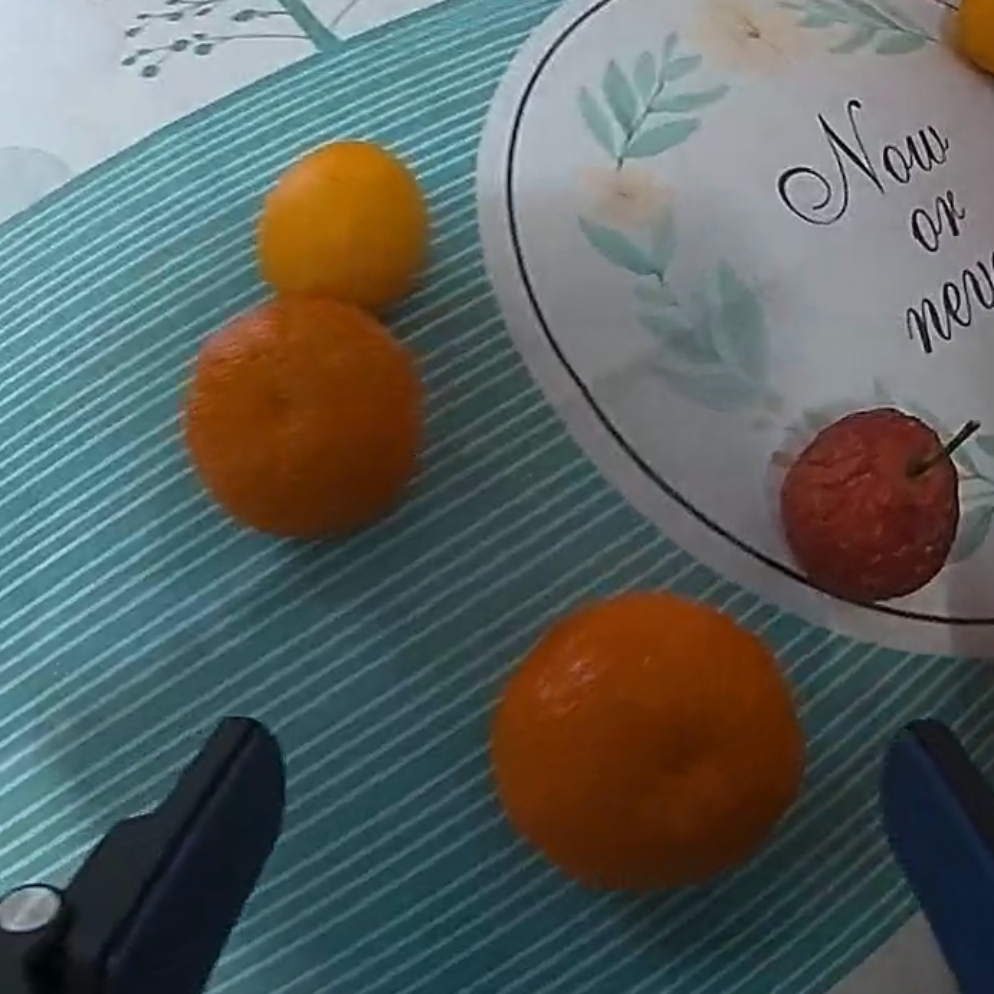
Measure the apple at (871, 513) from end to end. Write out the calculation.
Real size: about 3.3 cm
Edge pixels: (852, 414), (889, 598)
Size in pixels = sqrt((889 - 852)^2 + (598 - 414)^2) = 188 px
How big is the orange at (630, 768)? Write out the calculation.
Real size: about 4.4 cm
Edge pixels: (561, 870), (733, 621)
Size in pixels = sqrt((733 - 561)^2 + (870 - 621)^2) = 303 px
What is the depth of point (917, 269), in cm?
18.9
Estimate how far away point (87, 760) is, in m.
0.137
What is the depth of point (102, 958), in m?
0.066
